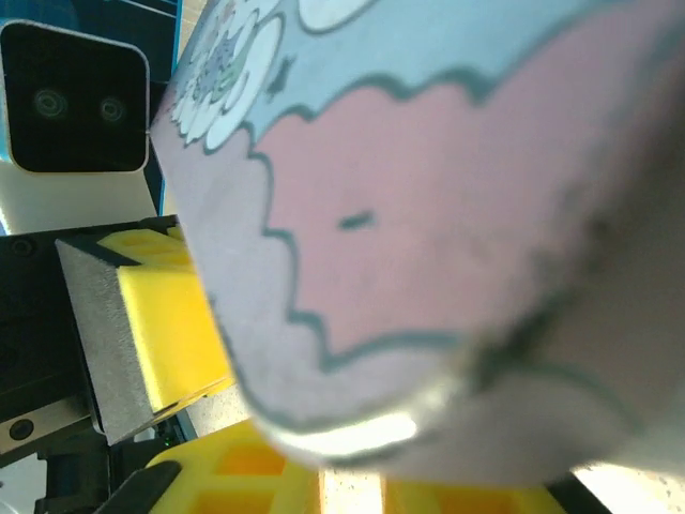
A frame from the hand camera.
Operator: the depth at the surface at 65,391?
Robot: 0.133 metres
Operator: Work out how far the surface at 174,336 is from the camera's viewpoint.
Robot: 0.095 metres
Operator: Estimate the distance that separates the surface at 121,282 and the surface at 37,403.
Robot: 0.068 metres
